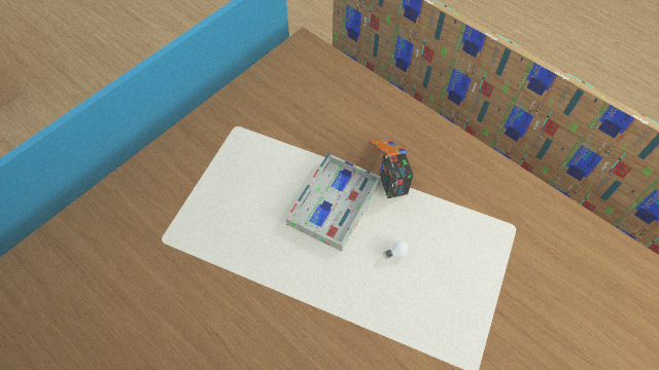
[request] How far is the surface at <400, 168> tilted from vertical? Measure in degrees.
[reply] about 90 deg
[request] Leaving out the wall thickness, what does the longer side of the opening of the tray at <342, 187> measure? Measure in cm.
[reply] about 18.1 cm
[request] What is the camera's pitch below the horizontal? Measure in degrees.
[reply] about 59 deg
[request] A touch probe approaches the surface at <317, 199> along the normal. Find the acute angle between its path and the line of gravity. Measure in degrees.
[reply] about 0 deg
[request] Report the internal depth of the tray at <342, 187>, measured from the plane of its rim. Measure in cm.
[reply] about 2.5 cm
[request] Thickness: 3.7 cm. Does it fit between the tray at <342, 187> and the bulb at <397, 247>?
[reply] yes
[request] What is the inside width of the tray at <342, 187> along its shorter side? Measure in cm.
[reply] about 12.5 cm
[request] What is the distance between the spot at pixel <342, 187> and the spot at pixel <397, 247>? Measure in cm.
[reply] about 19.8 cm
